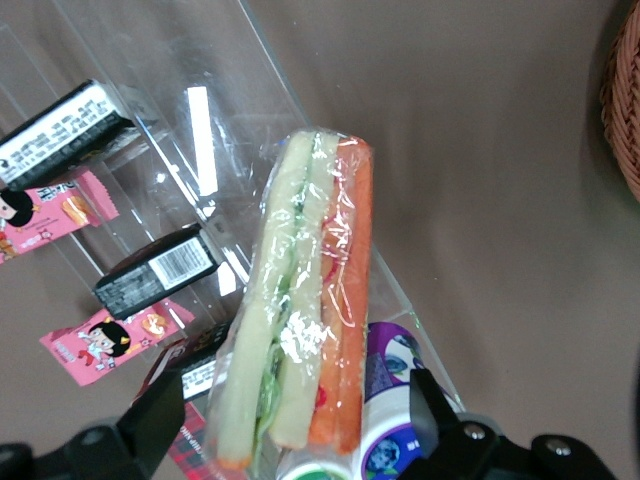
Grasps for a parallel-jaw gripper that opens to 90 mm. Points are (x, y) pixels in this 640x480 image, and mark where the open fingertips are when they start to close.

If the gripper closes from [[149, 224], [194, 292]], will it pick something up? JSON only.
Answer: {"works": true}

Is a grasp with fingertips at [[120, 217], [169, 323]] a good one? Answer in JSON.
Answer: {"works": true}

